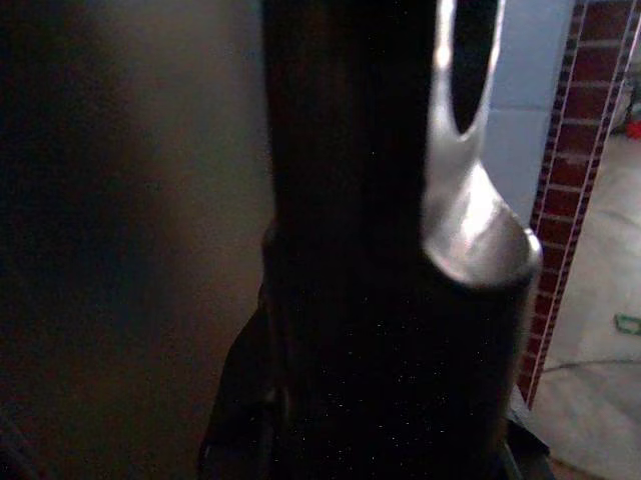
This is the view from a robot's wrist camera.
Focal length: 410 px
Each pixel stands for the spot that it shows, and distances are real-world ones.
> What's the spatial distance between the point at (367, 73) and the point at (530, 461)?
6.4 centimeters
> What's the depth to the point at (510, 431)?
6.5 centimeters
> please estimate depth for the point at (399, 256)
5.8 centimeters
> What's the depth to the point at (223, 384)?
7.0 centimeters
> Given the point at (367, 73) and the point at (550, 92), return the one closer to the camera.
The point at (367, 73)
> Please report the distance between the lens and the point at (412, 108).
5.5 centimeters
